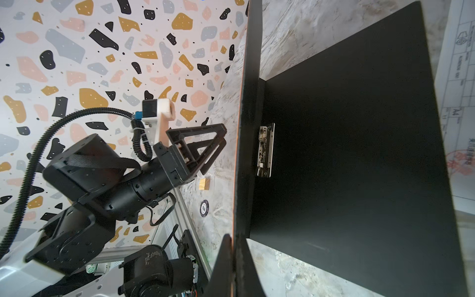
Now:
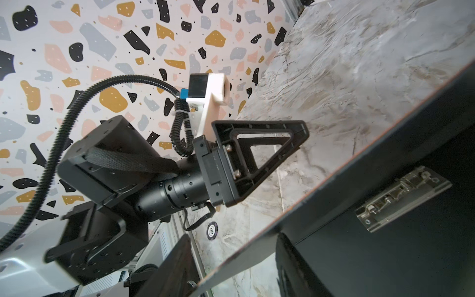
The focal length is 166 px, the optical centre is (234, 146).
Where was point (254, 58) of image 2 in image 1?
[227, 35]
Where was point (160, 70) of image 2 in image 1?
[133, 63]
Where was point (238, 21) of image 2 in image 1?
[202, 1]
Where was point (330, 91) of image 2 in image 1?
[294, 50]
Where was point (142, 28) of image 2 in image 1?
[106, 24]
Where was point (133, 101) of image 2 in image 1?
[112, 99]
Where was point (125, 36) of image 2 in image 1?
[90, 35]
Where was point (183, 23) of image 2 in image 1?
[146, 11]
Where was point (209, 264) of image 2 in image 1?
[204, 237]
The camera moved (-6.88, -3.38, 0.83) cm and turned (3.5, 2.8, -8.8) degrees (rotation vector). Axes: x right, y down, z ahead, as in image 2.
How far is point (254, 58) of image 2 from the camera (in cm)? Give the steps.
Match in image 1: (227, 35)
Lens distortion: small, but non-square pixels can throw off triangulation
Depth ≈ 56.4 cm
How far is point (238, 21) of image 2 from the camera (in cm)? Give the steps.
Match in image 1: (202, 1)
Lens distortion: small, but non-square pixels can throw off triangulation
Depth ≈ 49.9 cm
